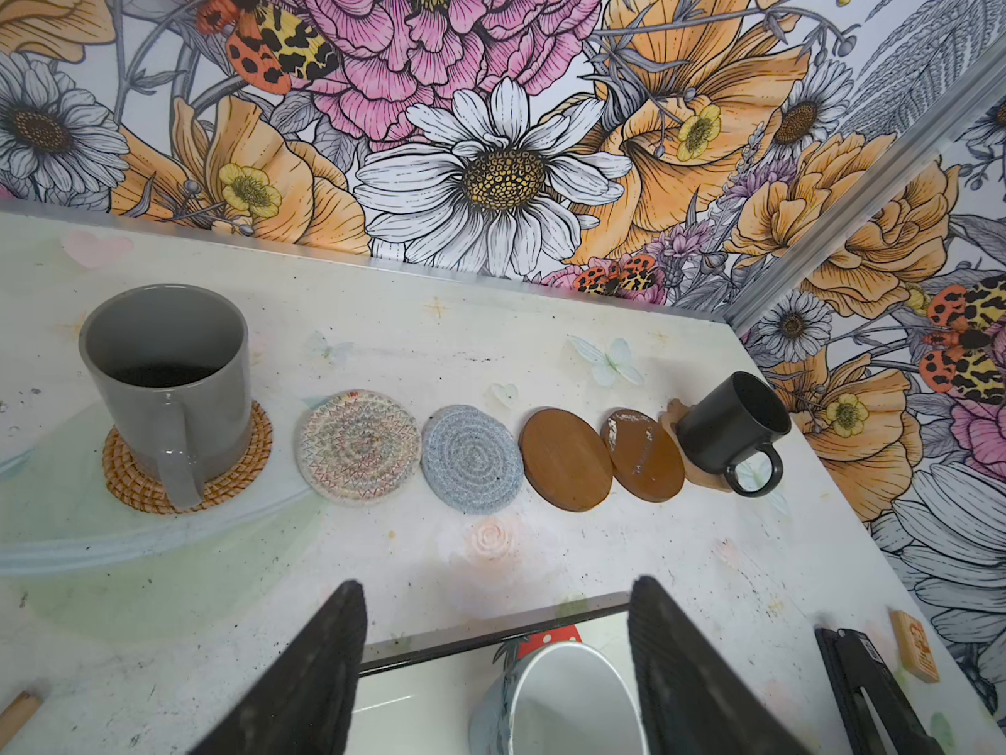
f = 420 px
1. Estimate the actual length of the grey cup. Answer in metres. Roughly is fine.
0.13
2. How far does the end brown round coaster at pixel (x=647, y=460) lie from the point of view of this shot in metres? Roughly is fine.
0.50
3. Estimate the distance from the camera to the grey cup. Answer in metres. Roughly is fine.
0.29
